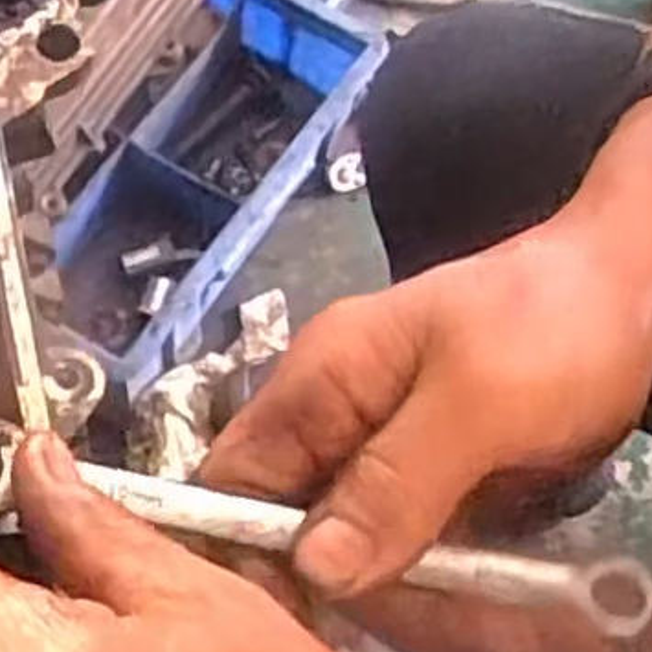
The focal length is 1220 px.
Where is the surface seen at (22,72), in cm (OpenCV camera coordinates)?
(-8.5, -7.1, 33.2)

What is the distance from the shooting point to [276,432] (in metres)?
0.273

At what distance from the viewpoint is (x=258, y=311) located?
866 mm

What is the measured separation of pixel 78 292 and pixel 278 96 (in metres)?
0.221

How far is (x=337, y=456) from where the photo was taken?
273mm

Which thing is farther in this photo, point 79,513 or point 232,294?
point 232,294

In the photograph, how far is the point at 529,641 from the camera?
0.265 m

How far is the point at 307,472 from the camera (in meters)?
0.272

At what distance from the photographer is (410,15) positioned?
973mm

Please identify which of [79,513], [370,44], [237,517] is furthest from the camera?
[370,44]

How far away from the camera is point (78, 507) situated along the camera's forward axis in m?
0.239

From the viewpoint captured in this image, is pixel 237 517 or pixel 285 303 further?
pixel 285 303

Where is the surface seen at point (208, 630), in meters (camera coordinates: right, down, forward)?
(-0.021, 0.053, 0.215)

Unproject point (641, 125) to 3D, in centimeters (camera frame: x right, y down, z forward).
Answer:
(8.6, -5.5, 34.0)

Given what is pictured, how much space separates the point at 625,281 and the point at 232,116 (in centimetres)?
66.3

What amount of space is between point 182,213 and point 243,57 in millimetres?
147

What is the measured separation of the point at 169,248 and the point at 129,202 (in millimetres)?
48

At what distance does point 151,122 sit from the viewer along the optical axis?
861 mm

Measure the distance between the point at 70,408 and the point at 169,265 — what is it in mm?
581

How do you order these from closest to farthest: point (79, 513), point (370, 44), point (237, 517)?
1. point (79, 513)
2. point (237, 517)
3. point (370, 44)

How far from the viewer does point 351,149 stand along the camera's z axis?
92.0cm

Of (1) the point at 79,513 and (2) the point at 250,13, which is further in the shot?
(2) the point at 250,13
